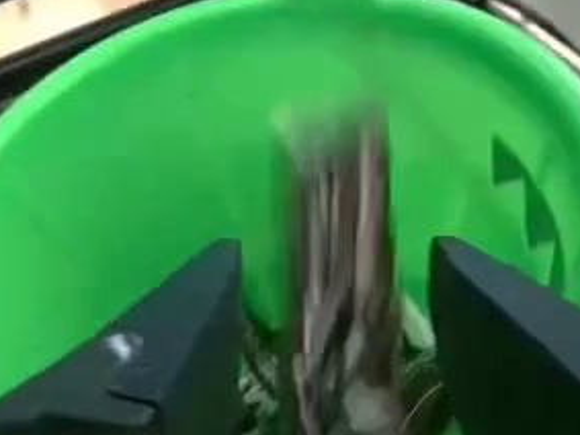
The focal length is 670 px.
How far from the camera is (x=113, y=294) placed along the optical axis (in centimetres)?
22.1

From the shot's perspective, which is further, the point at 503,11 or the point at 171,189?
the point at 503,11

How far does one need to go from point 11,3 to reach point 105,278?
1.267 feet

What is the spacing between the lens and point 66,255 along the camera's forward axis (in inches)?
7.88

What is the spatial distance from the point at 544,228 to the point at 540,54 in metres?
0.045

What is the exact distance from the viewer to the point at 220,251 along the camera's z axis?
3.91 inches

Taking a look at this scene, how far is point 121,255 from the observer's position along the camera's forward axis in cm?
22.1

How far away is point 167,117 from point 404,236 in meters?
0.097

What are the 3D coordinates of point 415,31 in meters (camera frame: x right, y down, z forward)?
(0.037, -0.055, 0.194)

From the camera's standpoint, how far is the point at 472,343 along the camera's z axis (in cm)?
8.9

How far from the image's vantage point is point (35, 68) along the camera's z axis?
0.414 metres

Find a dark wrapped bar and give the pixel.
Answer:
[337,280]

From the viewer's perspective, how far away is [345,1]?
198 mm

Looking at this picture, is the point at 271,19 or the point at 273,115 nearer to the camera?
the point at 271,19

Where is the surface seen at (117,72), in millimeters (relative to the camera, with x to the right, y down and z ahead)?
(-53, -45, 203)

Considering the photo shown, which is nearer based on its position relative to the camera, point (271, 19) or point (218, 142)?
point (271, 19)

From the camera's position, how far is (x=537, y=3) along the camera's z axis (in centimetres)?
175.2

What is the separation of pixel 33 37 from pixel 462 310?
1.483 ft
